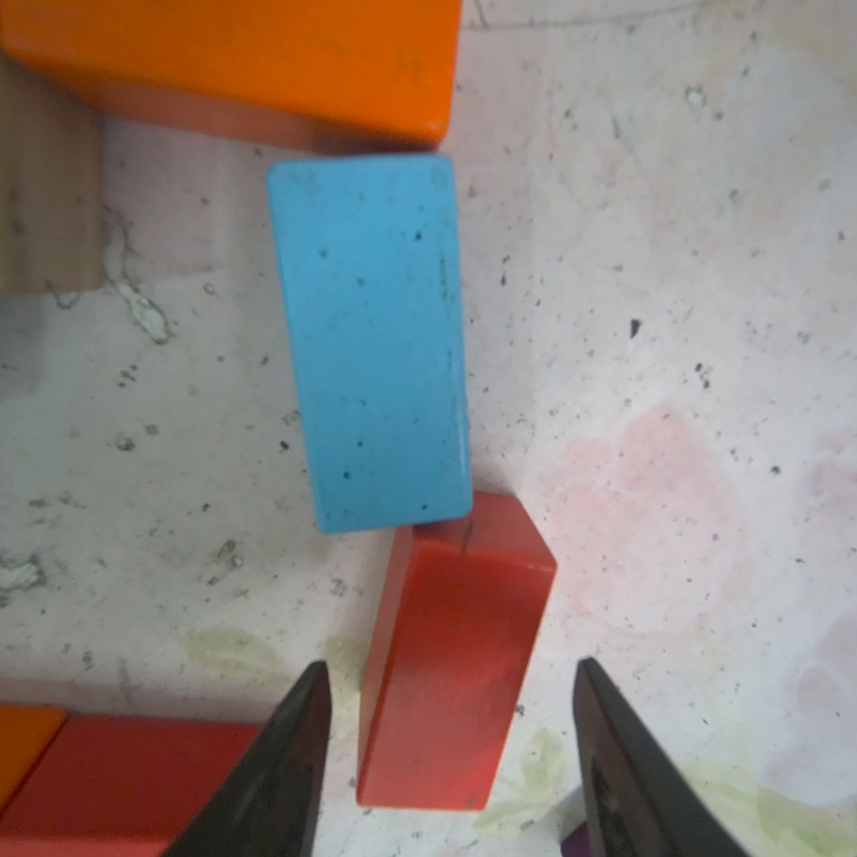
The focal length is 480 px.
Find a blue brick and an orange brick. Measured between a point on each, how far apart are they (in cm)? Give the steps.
Blue brick: at (365, 216), depth ~ 7.4 cm
Orange brick: at (322, 76), depth ~ 6.8 cm
Gap across the image ~ 1.7 cm
Depth gap = 7.4 - 6.8 = 0.6 cm
Distance = sqrt(gap across the image**2 + depth gap**2) = sqrt(1.7**2 + 0.6**2) = 1.8 cm
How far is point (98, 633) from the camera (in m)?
0.114
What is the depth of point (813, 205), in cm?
11.5
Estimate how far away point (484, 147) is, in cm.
10.1
